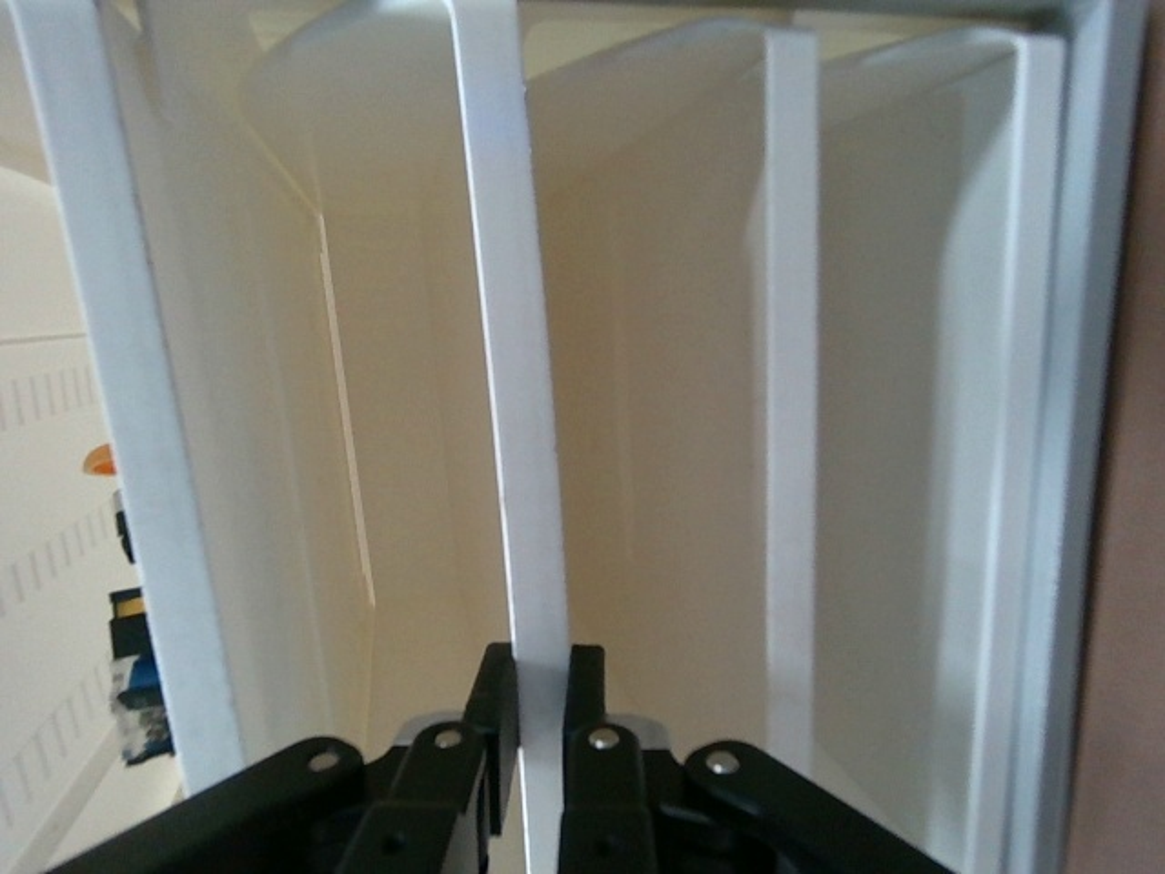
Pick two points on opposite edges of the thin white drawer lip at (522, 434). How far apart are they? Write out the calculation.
Physical span ≈ 1.2 cm
Edges: (493, 437), (556, 431)
Span in pixels = √((556 − 493)² + (437 − 431)²) = 63 px
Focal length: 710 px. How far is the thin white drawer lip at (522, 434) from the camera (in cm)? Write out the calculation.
Distance from the camera = focal length × physical span ÷ span in pixels = 710 × 1.2 ÷ 63 = 13.5 cm
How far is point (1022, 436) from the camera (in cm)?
18.5
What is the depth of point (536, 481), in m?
0.136
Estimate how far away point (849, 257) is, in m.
0.238
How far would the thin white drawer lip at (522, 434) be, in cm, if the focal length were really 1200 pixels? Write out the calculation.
Distance from the camera = focal length × physical span ÷ span in pixels = 1200 × 1.2 ÷ 63 = 22.9 cm
